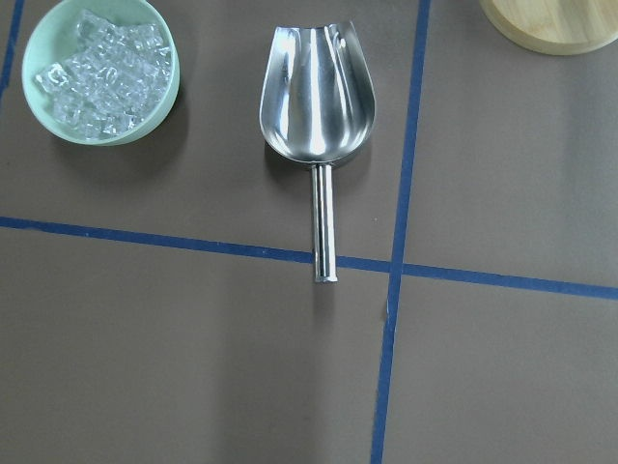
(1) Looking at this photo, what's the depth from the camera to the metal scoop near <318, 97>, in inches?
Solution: It's 15.3 inches away.
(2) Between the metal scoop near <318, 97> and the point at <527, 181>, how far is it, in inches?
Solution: Just about 7.7 inches.
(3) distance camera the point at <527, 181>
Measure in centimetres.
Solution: The camera is 38.9 centimetres from the point at <527, 181>.
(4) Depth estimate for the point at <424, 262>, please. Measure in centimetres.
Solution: About 39.1 centimetres.
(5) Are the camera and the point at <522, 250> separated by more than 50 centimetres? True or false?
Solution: False
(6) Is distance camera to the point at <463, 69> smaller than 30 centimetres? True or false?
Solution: False
